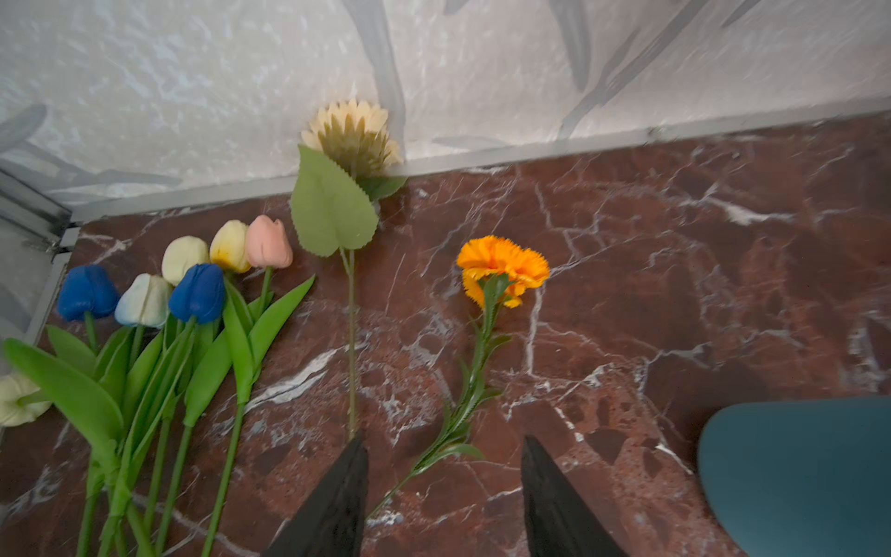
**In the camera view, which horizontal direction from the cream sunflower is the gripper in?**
right

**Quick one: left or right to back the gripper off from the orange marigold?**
left

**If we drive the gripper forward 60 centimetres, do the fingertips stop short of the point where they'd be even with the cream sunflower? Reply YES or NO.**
NO

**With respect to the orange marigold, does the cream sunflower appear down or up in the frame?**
up

